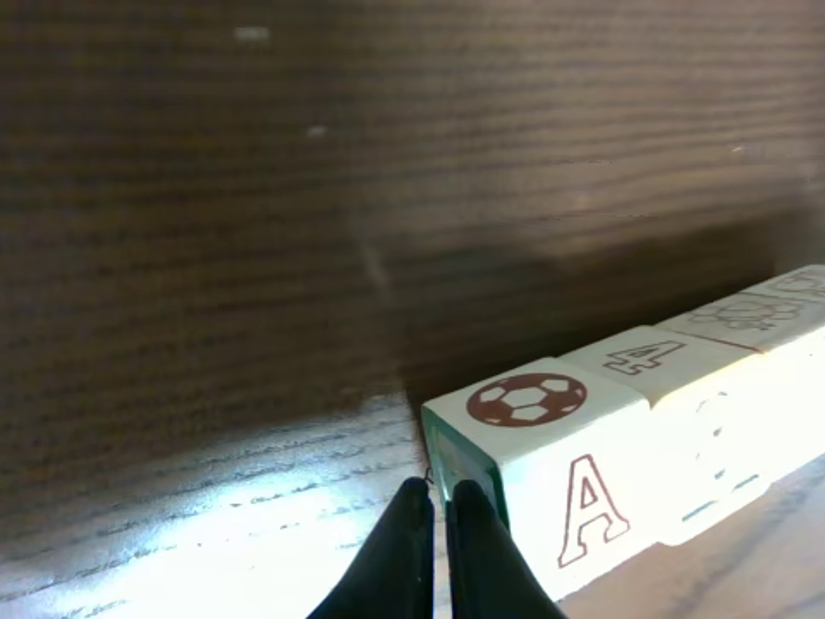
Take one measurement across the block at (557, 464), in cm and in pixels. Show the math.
Real span ≈ 3.8 cm
Edge pixels: (502, 374), (616, 562)
Span in the image = √((616 − 502)² + (562 − 374)²) = 220 px
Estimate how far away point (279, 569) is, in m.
0.111
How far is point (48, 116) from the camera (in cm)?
8.1
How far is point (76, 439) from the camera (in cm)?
9.1
